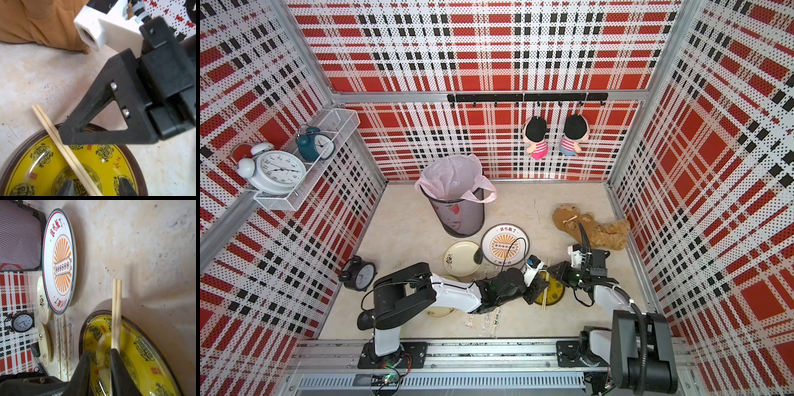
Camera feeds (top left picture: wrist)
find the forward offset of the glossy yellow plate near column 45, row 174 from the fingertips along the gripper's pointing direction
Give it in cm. The glossy yellow plate near column 45, row 174: 3.7 cm.
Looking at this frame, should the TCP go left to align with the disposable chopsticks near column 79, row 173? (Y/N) Y
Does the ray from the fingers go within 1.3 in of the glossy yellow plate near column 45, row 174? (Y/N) N
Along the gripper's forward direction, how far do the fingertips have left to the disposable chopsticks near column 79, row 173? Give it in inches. 1.3 in forward.
